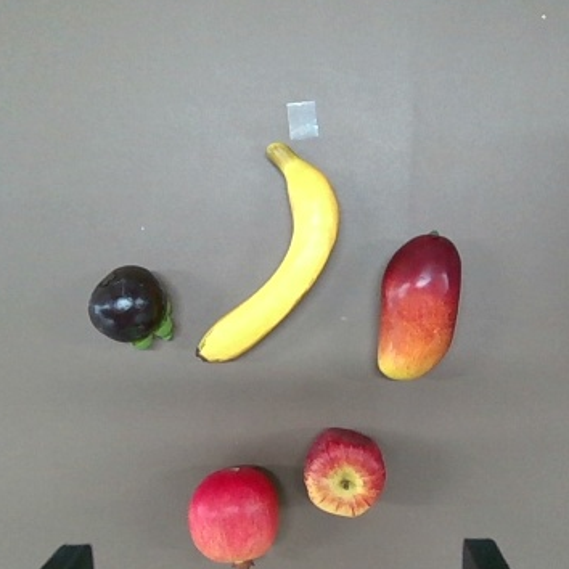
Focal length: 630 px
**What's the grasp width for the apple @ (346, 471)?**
Something like 6 centimeters.

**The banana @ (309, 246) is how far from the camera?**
50 centimeters or so.

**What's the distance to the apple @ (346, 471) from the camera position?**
Around 50 centimeters.

